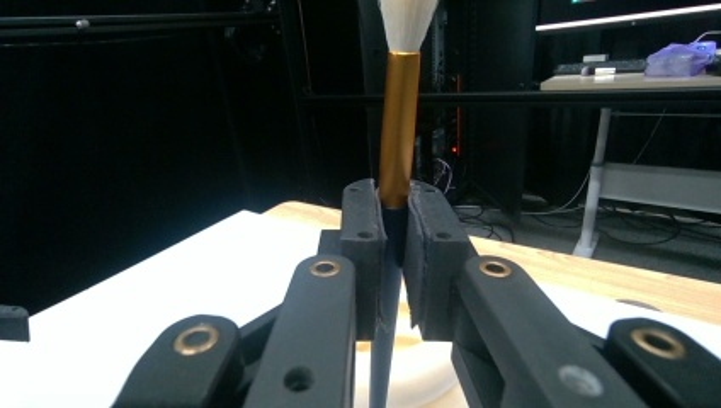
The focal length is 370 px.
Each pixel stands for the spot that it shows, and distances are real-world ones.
Can you measure the point at 92,294 to the point at 531,310?
=> From the point at 92,294 to the point at 531,310 it is 531 millimeters.
depth check: the point at 599,218 vs the point at 106,226, which is farther
=> Ranking the point at 599,218 and the point at 106,226 by depth, the farther comes out as the point at 599,218.
Give me the direct distance from the point at 635,220 to the point at 417,362.
=> Taking depth into account, the point at 635,220 and the point at 417,362 are 2007 millimeters apart.
What distance separates the point at 599,218 from the point at 199,31?
=> The distance of the point at 599,218 from the point at 199,31 is about 1906 millimeters.
How far off is the point at 92,294 from whoever took this picture?
=> The z-distance from the camera to the point at 92,294 is 446 millimeters.
Report the depth value at the point at 531,310.
=> The point at 531,310 has a depth from the camera of 60 millimeters.
what is distance of the point at 417,362 to the camera
=> The estimated depth of the point at 417,362 from the camera is 172 millimeters.
